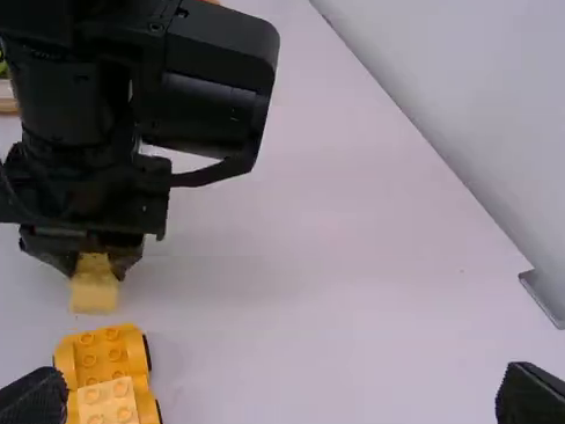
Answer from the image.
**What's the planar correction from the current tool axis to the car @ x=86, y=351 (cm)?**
13.3 centimeters to the left, then 13.6 centimeters down.

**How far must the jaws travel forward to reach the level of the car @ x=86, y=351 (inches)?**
Approximately 6.5 inches.

